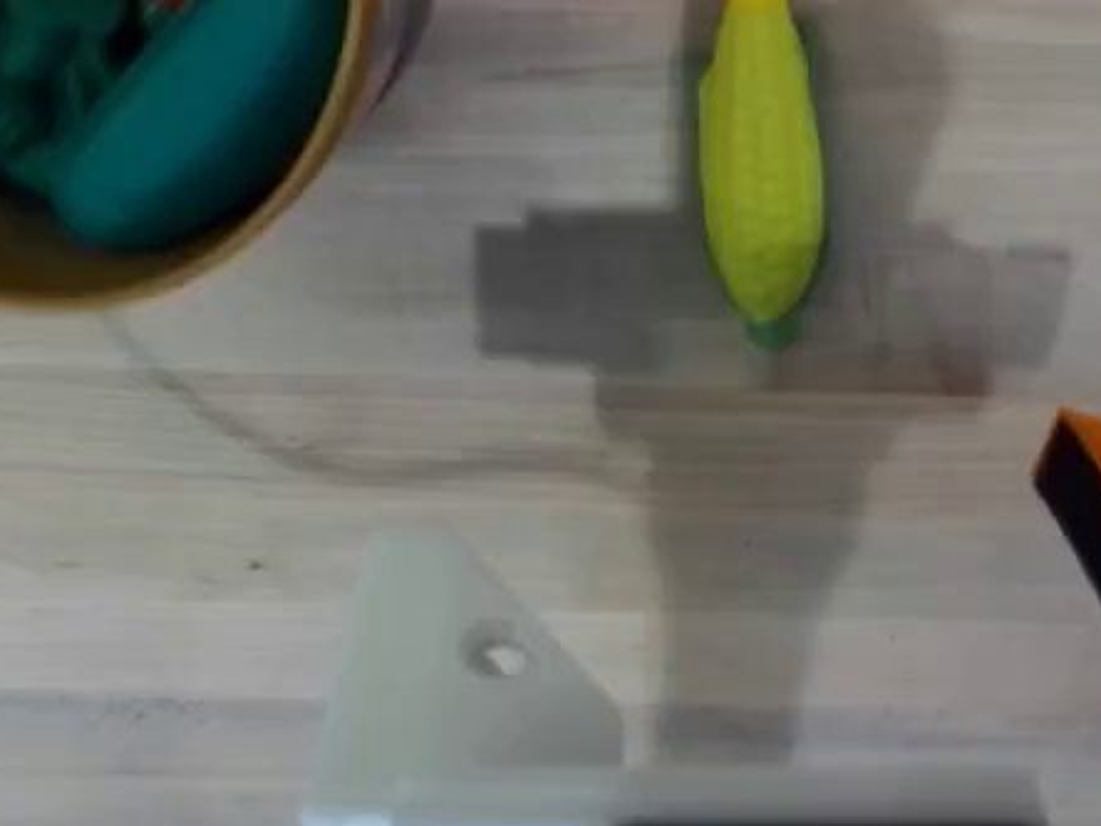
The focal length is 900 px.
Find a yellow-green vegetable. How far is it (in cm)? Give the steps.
Position in the image: (762, 162)
Edges: (701, 179), (824, 171)
Apparent size = √((824 - 701)² + (179 - 171)²) = 123 px
Physical size ≈ 3.3 cm
Distance = focal length · physical size / apparent size = 900 · 3.3 / 123 = 24.1 cm
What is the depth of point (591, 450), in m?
0.305
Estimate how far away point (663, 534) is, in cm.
31.6
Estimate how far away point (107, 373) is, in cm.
29.5
